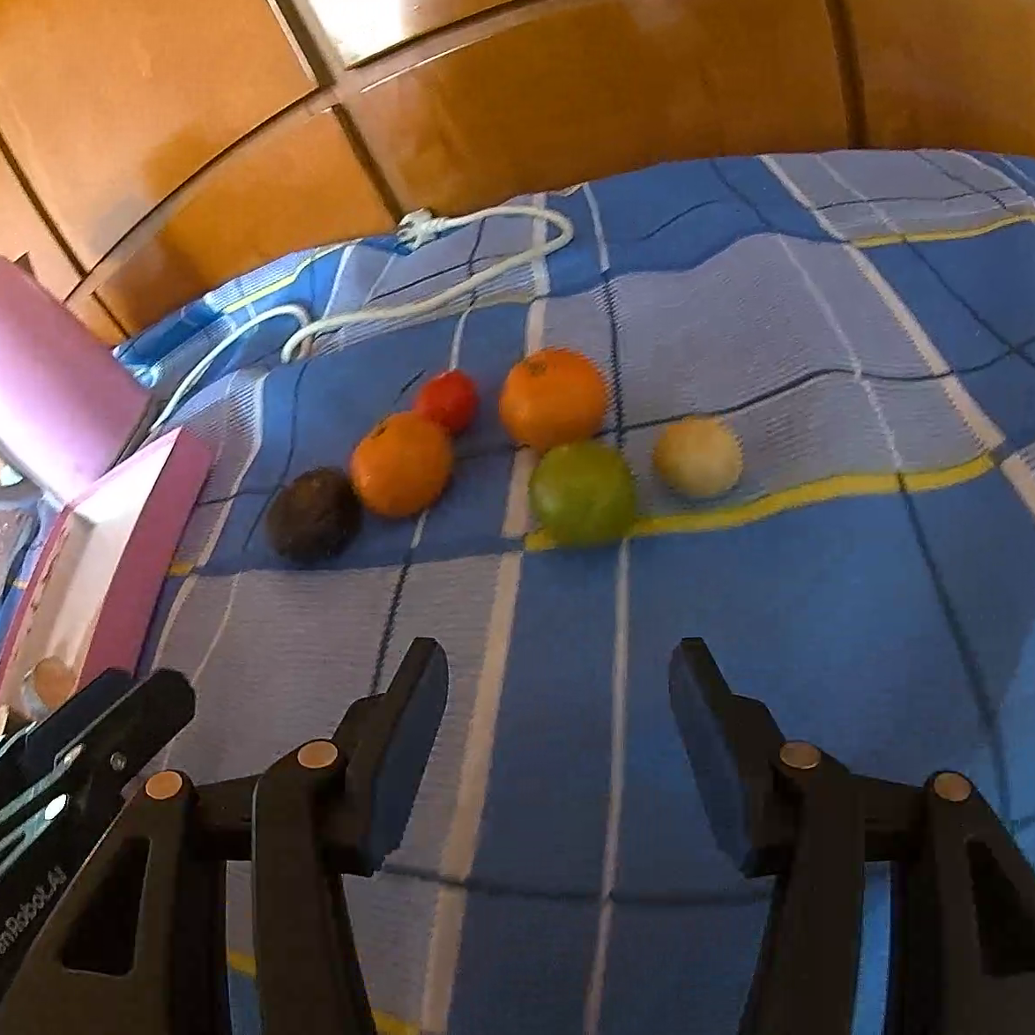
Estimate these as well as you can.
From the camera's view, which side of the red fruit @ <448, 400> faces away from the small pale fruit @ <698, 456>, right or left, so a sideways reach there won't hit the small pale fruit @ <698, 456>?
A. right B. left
B
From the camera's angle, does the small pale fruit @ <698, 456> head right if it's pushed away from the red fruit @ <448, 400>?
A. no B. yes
B
